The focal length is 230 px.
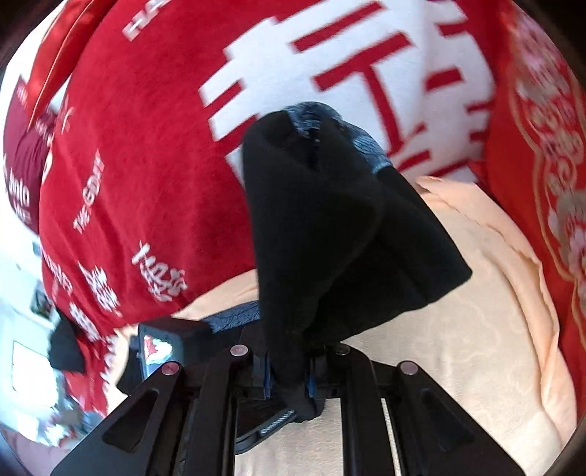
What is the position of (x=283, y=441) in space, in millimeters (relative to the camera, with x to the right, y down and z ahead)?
(-4, 218, 187)

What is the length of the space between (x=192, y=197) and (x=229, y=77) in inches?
6.55

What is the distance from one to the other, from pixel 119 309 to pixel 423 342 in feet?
2.38

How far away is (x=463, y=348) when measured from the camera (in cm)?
14.5

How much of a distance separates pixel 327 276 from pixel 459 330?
18.6 cm

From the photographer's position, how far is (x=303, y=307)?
7.2 centimetres

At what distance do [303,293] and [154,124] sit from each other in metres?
0.32

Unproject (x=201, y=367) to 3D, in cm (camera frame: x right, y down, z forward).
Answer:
(-3.3, 4.6, 7.5)

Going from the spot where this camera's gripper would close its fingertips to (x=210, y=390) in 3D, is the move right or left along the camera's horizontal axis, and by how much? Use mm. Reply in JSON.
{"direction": "left", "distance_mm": 25}

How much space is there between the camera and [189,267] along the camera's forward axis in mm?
355

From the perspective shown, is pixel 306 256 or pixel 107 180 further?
pixel 107 180

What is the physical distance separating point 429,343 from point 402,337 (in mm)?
30

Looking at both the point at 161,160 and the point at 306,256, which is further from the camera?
the point at 161,160

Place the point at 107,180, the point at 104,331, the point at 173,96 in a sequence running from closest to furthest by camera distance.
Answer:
the point at 173,96
the point at 107,180
the point at 104,331

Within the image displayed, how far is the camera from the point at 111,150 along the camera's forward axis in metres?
0.27

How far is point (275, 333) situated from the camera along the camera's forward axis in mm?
76

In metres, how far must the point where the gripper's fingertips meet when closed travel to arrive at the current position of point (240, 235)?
0.20

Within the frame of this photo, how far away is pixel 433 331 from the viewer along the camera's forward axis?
172mm

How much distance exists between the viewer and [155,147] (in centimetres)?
26.2

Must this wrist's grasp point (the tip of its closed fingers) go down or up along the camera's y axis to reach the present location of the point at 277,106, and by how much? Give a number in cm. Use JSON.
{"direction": "up", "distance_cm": 19.1}

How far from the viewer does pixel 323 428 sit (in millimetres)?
176

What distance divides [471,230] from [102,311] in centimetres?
95.6

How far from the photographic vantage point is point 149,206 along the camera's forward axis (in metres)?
0.31

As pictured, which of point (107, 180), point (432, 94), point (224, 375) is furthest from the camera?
point (107, 180)

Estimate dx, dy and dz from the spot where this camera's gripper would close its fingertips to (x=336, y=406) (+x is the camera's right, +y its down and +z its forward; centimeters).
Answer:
(4.9, 12.3, 5.7)

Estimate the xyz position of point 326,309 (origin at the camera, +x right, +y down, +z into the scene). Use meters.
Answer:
(0.015, 0.023, 0.085)

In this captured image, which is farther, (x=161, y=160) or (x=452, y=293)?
(x=161, y=160)
